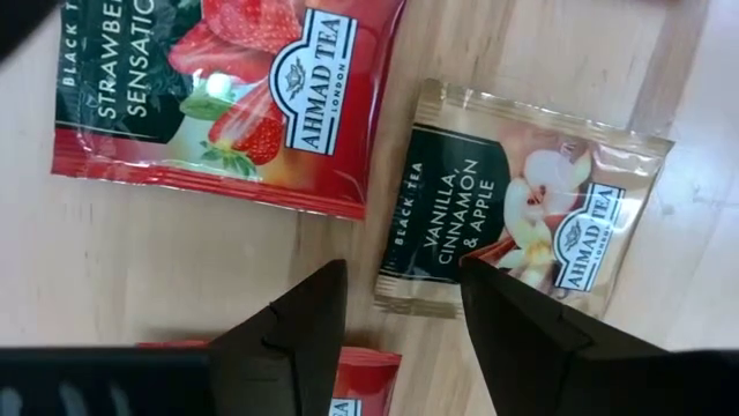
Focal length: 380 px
Seen from my wrist camera, is the red strawberry sachet @ (219, 103) above or below my line, and how far?
Options: 5cm up | 5cm down
5cm up
Which way is the red strawberry sachet @ (219, 103) from the gripper, left or right?
Options: left | right
left
